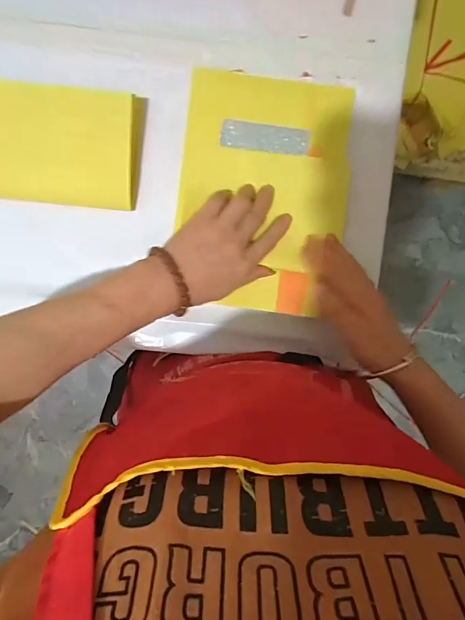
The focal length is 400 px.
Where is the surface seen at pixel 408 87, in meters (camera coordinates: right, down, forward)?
(0.376, -0.476, 0.860)

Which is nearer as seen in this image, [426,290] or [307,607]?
[307,607]

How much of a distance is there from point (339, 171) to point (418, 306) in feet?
3.508

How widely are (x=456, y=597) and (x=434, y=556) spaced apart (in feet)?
0.048

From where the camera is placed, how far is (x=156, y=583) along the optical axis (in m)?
0.149

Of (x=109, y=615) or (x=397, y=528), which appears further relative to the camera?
(x=397, y=528)

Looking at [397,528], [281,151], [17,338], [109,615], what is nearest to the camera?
[109,615]

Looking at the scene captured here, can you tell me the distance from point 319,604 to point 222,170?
353 millimetres

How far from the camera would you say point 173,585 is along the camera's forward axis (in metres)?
0.149

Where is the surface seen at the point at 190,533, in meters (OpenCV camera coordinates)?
(-0.017, 0.092, 0.166)

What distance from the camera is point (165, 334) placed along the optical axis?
43.8cm

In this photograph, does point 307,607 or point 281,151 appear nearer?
point 307,607

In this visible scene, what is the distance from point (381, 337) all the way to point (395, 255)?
42.35 inches

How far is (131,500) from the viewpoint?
181 mm

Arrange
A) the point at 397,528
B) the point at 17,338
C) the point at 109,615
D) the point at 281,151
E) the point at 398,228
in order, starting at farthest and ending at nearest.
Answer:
the point at 398,228
the point at 281,151
the point at 17,338
the point at 397,528
the point at 109,615

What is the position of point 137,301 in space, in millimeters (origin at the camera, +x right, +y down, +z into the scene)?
(-76, -7, 323)

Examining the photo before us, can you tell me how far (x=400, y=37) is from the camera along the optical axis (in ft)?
1.355

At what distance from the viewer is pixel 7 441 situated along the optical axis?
51.93 inches

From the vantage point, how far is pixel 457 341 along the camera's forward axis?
1.376 meters

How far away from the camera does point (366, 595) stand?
147 millimetres

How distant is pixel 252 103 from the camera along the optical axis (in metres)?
0.401

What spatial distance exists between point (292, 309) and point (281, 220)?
3.48 inches

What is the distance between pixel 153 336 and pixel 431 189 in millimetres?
1161
